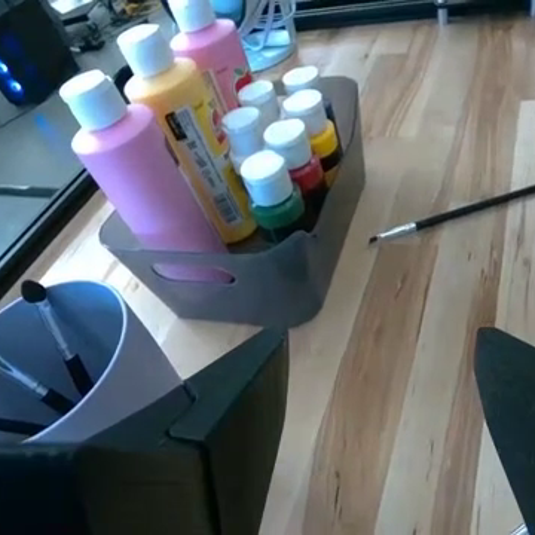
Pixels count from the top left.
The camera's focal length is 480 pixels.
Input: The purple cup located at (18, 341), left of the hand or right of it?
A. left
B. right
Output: A. left
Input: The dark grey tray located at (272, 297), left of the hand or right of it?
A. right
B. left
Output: B. left
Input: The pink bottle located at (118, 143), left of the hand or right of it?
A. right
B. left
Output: B. left
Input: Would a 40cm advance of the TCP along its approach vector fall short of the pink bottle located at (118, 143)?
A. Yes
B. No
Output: B. No
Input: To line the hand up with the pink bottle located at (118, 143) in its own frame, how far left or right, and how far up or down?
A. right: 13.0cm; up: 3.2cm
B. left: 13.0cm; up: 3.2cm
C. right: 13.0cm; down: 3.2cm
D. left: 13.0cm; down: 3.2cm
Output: B. left: 13.0cm; up: 3.2cm
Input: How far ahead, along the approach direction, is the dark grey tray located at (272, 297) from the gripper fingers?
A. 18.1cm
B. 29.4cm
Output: A. 18.1cm
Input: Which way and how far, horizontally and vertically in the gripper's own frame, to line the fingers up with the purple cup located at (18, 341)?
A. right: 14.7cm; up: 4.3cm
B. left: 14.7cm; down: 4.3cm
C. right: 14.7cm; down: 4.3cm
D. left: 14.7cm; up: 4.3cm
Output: B. left: 14.7cm; down: 4.3cm
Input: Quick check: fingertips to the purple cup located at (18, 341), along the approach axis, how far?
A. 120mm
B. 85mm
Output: B. 85mm
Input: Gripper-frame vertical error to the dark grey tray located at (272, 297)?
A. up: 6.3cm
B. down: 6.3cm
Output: B. down: 6.3cm
